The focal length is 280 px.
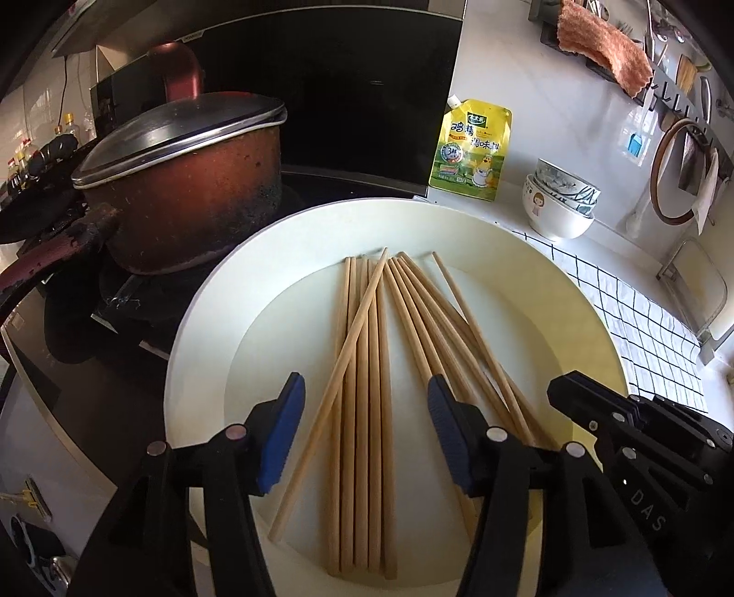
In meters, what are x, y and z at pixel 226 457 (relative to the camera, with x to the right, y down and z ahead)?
(-0.039, 0.042, 0.064)

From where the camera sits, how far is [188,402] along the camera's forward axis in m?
0.11

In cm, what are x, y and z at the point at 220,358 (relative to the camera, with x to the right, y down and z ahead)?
(-9.2, 3.2, 16.0)

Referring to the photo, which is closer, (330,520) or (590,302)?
(330,520)

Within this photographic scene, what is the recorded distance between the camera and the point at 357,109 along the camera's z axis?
1.113 ft

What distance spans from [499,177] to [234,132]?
435mm

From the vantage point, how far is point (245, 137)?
0.464 ft

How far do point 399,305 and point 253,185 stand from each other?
142mm

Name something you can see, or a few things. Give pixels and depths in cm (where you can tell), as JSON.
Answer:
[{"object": "brown lidded pot", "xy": [184, 193], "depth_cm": 13.5}, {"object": "yellow seasoning pouch", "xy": [473, 147], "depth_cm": 39.1}, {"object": "large white plate", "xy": [528, 257], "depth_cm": 21.3}, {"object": "wall rack", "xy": [679, 92]}]

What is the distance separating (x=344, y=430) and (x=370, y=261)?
5.85 inches

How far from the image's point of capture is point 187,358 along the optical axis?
0.12 m

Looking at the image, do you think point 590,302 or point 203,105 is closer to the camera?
point 203,105

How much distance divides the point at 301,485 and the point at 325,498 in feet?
0.05

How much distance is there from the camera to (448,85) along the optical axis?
11.15 inches

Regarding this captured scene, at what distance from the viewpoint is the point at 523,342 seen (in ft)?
0.70

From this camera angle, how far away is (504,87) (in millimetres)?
313

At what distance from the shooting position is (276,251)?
0.19 m

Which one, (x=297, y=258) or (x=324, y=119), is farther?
(x=324, y=119)
